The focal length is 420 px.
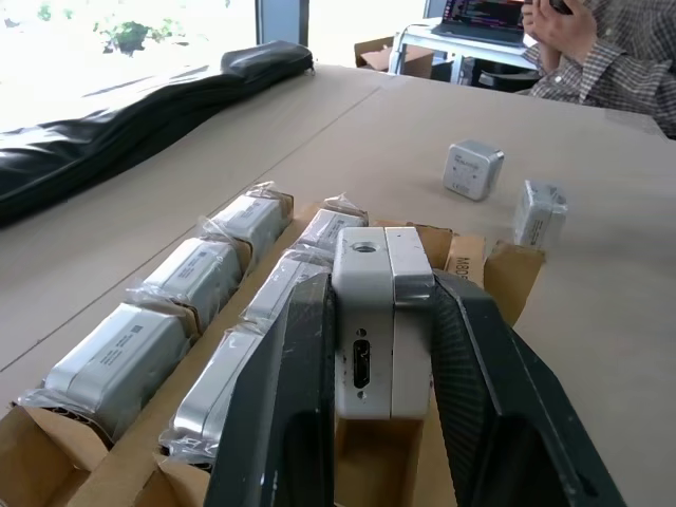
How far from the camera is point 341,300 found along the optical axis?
0.088 m

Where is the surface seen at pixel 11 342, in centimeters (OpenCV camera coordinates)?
(-14.7, 3.9, 18.3)

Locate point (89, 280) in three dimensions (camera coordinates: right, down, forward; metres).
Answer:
(-0.136, 0.013, 0.223)

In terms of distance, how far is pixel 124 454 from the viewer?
4.65 inches

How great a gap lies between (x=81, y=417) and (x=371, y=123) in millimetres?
417

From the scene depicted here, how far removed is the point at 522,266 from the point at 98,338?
0.181 meters

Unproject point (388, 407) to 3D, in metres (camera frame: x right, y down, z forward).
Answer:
(0.012, 0.036, 0.098)

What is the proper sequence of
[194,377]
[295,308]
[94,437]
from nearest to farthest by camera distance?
[295,308] < [94,437] < [194,377]

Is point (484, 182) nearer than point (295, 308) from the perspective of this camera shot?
No

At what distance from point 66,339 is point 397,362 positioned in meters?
0.169

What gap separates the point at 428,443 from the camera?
0.386ft

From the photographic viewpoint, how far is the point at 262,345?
7.3 centimetres

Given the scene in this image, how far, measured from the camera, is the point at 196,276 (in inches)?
6.46

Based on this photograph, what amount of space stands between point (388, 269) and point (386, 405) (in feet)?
0.109

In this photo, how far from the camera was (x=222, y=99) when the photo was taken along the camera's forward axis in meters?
0.440

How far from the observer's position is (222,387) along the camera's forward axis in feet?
0.396

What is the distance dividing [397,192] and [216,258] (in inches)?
7.79

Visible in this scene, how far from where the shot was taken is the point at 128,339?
13.6 cm

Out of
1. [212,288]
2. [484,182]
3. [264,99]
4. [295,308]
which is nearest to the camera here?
[295,308]

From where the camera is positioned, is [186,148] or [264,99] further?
[264,99]

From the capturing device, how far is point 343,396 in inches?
3.88

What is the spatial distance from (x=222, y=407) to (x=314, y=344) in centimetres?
6.3
